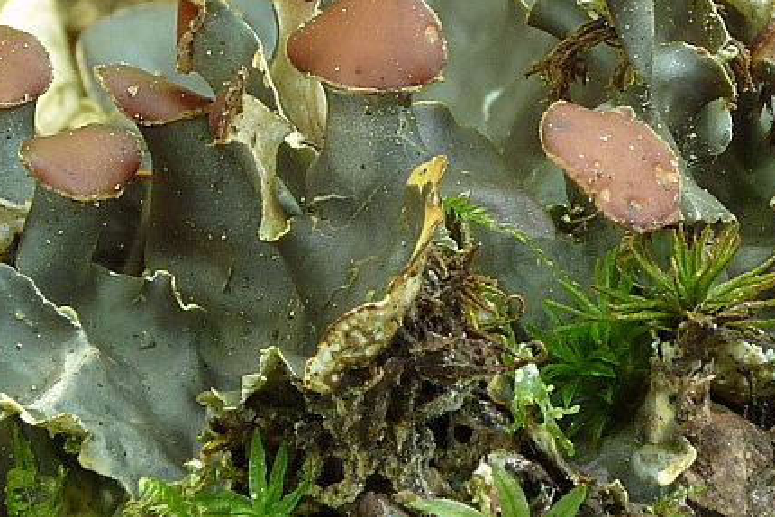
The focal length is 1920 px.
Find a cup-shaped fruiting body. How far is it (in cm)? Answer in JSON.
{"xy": [208, 217], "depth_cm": 9.0}
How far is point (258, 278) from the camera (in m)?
0.090
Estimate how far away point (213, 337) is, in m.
0.090
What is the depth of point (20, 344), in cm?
8.6
